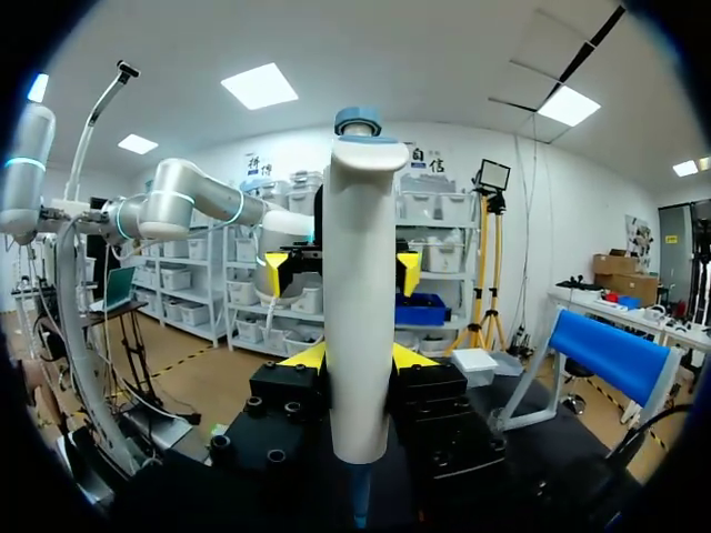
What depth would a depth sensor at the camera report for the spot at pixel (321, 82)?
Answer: I'd say 168 cm.
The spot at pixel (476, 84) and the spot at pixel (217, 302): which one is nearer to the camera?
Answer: The spot at pixel (476, 84) is the nearer one.
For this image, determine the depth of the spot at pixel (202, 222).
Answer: It's roughly 212 cm from the lens.
